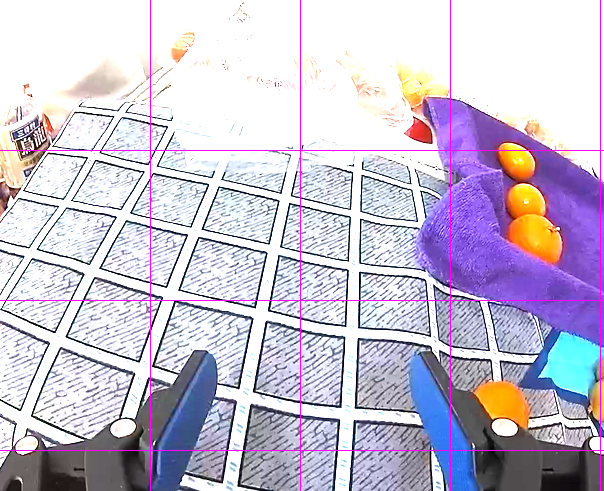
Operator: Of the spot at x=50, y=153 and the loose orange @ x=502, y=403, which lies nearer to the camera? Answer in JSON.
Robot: {"estimate": "loose orange @ x=502, y=403"}
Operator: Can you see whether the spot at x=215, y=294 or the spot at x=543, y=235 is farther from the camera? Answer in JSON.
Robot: {"estimate": "spot at x=543, y=235"}
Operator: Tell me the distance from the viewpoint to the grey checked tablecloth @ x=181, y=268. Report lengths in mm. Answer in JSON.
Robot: {"estimate_mm": 164}
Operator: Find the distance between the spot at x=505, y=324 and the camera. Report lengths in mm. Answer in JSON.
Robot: {"estimate_mm": 180}
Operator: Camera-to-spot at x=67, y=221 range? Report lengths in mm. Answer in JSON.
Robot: {"estimate_mm": 166}
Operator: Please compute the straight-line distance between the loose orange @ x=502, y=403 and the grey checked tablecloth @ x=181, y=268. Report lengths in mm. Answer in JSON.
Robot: {"estimate_mm": 158}
